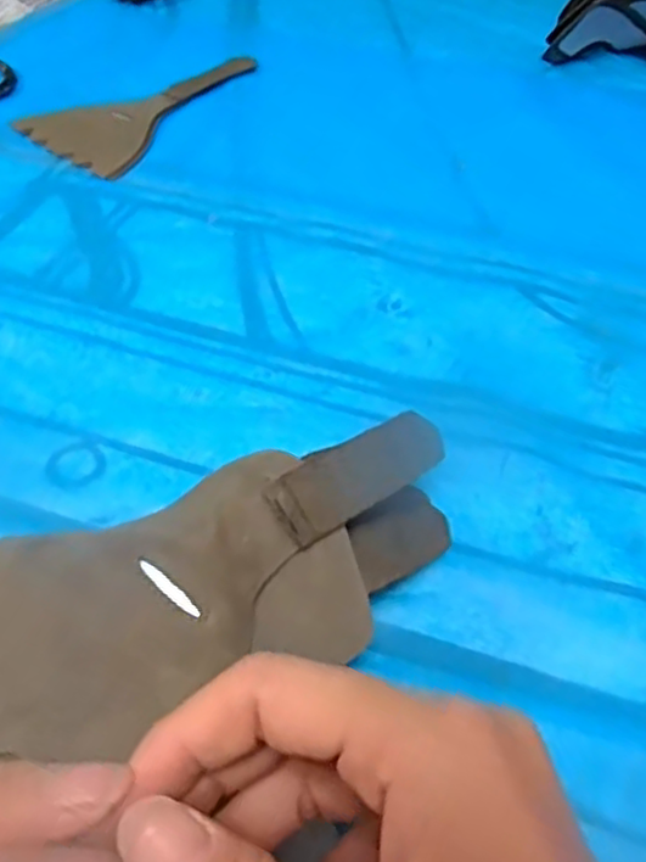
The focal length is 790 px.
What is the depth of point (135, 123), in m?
0.634
